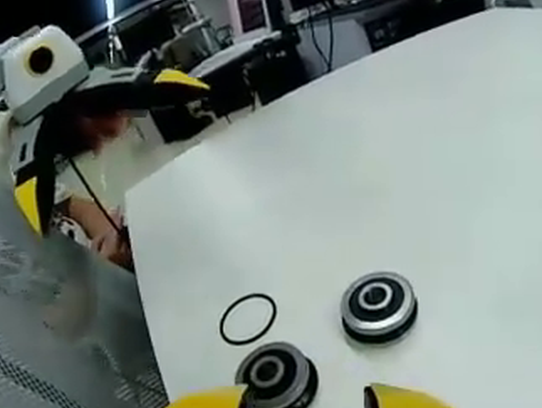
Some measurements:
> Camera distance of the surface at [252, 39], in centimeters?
84.1
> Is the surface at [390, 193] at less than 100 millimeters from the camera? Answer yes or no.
no
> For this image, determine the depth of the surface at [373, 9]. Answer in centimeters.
184.5
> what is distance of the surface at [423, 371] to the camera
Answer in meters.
0.152
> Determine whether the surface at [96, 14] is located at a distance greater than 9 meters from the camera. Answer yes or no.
no
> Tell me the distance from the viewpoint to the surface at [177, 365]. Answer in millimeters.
226
